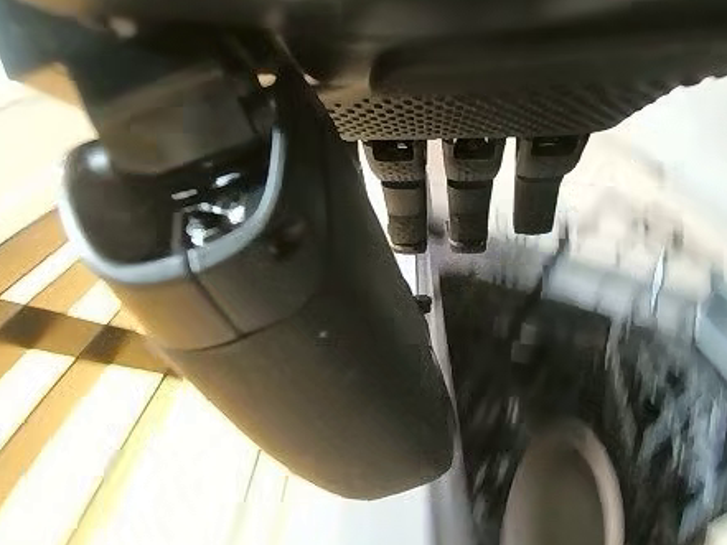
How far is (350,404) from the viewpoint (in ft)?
0.256

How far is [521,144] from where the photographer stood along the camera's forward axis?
0.124 m

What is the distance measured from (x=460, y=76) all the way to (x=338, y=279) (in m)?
0.030

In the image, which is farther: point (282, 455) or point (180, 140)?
point (282, 455)

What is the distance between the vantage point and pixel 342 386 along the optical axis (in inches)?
2.93

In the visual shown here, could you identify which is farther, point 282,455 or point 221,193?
point 282,455

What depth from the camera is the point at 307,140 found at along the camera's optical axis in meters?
0.060

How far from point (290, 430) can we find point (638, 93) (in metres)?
0.071

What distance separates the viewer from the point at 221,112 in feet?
0.182

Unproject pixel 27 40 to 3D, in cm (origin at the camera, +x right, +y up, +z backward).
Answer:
(-3.1, 2.1, -5.3)

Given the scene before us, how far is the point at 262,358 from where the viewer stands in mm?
67

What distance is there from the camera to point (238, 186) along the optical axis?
0.058 meters

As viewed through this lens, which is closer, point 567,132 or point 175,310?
point 175,310

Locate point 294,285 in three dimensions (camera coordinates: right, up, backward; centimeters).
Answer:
(-0.8, -0.2, -6.1)

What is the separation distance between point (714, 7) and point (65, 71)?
64 millimetres

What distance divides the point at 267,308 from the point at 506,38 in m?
0.041

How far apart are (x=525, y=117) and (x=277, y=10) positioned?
0.142 feet

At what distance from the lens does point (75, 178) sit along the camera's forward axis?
0.196ft

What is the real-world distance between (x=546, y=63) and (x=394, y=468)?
7.5 cm

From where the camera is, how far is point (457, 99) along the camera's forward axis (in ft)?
0.240

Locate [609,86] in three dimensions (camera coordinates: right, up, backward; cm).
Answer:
(3.3, 2.5, -6.7)
